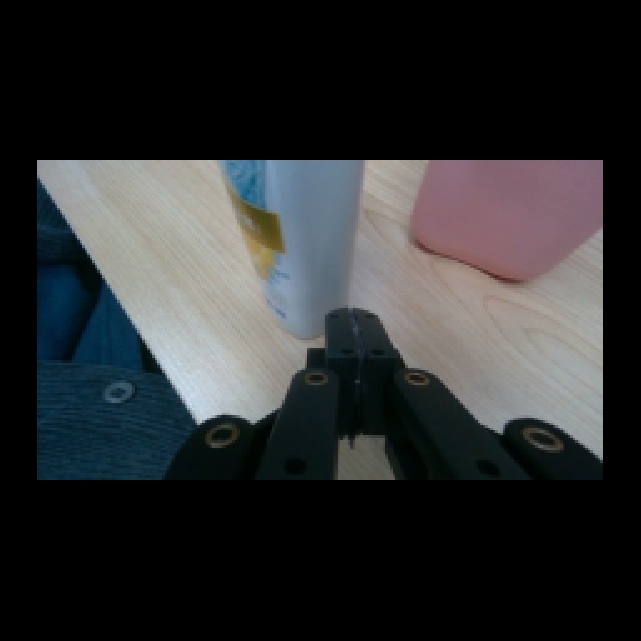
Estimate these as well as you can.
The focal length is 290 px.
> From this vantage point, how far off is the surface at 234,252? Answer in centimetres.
14.7
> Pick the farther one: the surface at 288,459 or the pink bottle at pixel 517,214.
pink bottle at pixel 517,214
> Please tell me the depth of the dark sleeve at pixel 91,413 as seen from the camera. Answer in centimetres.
12.9
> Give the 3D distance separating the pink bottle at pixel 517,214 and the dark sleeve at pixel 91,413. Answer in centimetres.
19.6
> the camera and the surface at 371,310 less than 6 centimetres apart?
nope
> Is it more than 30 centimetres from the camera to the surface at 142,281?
nope
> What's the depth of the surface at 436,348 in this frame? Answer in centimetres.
12.1
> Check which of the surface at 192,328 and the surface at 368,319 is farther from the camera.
surface at 192,328
